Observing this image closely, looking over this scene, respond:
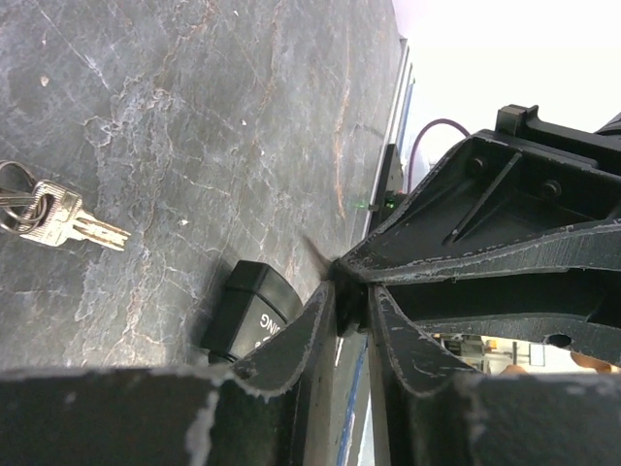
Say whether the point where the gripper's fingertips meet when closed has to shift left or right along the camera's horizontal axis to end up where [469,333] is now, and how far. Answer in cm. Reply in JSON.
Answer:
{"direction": "right", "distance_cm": 4.4}

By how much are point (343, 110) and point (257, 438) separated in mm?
361

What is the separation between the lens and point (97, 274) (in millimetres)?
156

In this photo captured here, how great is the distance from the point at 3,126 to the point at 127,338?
0.083 meters

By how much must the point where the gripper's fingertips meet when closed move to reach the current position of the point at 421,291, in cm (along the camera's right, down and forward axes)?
(2.8, 0.3, 0.7)

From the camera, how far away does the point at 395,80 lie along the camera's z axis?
568 mm

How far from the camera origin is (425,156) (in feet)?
2.359

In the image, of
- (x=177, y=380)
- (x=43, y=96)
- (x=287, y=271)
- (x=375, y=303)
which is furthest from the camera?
(x=287, y=271)

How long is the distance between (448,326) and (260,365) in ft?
0.302

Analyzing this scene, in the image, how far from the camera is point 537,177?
147 millimetres

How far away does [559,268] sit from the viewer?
0.130 m

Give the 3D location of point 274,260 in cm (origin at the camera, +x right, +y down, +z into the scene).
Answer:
(-2.2, 1.8, 27.0)

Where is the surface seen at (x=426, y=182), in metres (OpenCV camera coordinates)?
(0.045, -0.020, 0.159)

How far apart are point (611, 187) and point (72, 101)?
0.182 meters

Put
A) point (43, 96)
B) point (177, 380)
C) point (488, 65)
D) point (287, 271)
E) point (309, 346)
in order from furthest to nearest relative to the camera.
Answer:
point (488, 65), point (287, 271), point (43, 96), point (309, 346), point (177, 380)

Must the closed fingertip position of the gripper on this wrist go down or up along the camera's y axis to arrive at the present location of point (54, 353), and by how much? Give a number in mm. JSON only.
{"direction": "down", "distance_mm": 20}

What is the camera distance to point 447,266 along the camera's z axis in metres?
0.131

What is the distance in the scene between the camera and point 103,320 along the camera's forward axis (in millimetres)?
159

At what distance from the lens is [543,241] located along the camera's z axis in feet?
0.406

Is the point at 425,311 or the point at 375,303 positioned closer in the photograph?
the point at 375,303

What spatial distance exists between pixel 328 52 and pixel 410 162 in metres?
0.320

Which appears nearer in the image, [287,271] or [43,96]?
[43,96]

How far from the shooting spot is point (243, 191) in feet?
0.778

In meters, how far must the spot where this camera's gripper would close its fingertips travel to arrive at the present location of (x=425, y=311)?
0.029

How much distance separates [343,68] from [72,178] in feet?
0.943

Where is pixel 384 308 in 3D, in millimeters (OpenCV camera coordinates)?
(20, 20, 110)
